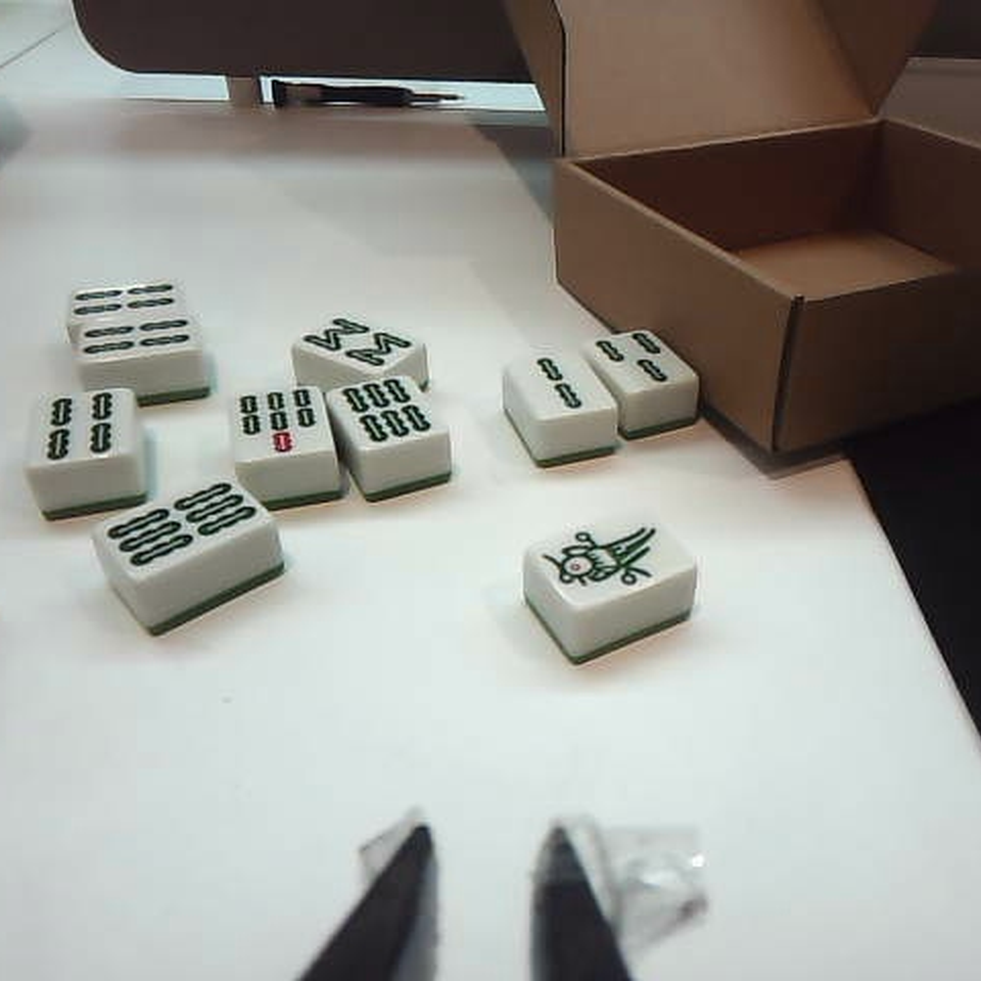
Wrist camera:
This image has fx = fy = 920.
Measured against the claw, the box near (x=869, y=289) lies right.
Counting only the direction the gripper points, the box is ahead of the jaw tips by 23.7 cm.
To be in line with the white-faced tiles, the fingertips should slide 1.6 cm to the right.
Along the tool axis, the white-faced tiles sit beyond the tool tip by 15.0 cm.
